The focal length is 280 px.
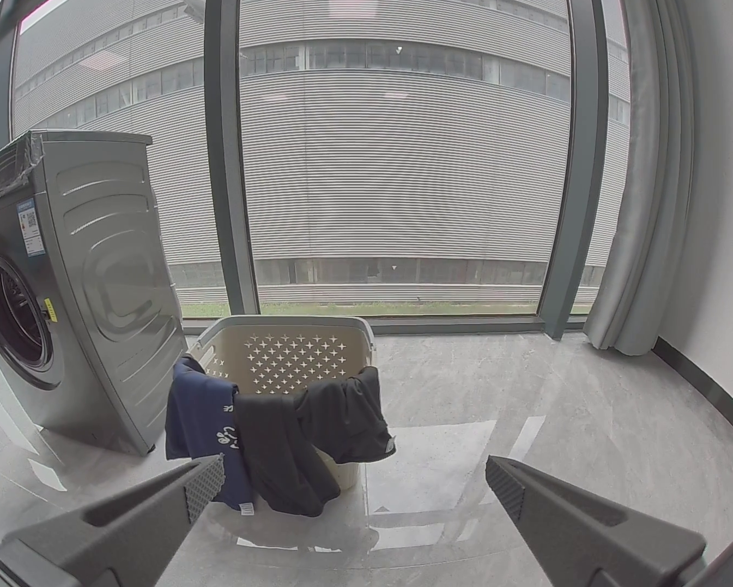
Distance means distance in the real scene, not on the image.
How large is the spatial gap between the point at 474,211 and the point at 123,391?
1.390 metres

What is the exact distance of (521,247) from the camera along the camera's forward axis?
4.147ft

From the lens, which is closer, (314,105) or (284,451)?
(284,451)

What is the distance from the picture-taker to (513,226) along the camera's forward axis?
122.0 centimetres

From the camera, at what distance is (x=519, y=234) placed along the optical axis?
1.237 metres

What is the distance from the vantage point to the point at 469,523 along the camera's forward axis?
0.501 m

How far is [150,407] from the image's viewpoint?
0.628m

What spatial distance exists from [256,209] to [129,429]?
0.920 m

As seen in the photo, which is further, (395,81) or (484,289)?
(484,289)

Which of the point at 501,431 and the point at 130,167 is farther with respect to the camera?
the point at 501,431

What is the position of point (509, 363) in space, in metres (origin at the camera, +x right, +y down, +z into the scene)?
(0.593, 0.278, 1.087)

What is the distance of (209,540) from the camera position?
42.0cm

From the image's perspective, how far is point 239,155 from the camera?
1.011 m

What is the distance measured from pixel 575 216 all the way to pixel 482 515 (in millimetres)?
1229

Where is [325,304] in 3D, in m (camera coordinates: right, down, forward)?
(-0.189, 0.049, 1.305)

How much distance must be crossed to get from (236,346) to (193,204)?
754mm

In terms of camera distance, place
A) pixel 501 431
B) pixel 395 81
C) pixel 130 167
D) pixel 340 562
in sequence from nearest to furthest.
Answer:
1. pixel 340 562
2. pixel 130 167
3. pixel 501 431
4. pixel 395 81

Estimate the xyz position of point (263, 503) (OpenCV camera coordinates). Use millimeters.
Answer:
(-235, 485, 529)

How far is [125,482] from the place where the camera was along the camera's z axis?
0.496 m

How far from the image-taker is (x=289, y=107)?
3.187ft

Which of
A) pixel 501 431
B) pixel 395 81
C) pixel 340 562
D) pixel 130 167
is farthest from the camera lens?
pixel 395 81

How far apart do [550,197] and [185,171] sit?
160.6 cm

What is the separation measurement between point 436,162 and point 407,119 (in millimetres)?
206
